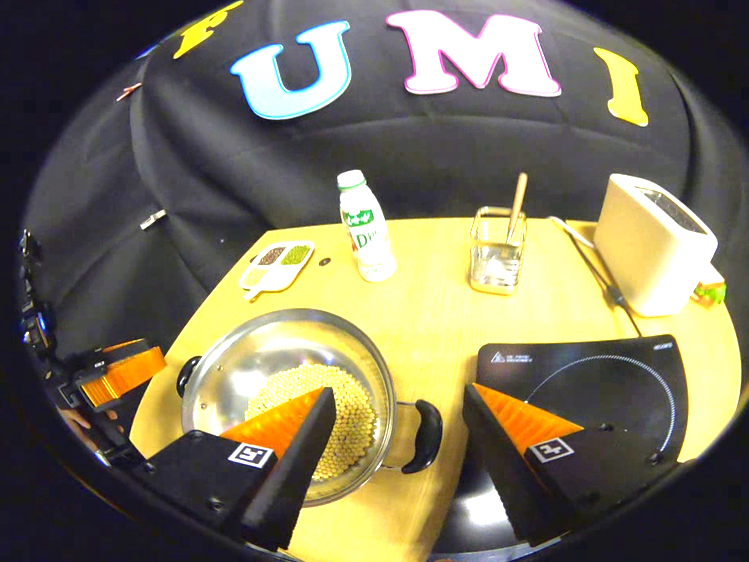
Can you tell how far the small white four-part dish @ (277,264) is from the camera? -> The range from the camera to the small white four-part dish @ (277,264) is 52.6 cm.
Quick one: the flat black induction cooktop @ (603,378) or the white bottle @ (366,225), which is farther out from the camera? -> In terms of distance to the camera, between the white bottle @ (366,225) and the flat black induction cooktop @ (603,378) the larger belongs to the white bottle.
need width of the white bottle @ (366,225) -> In reality, the white bottle @ (366,225) is 6.2 cm wide.
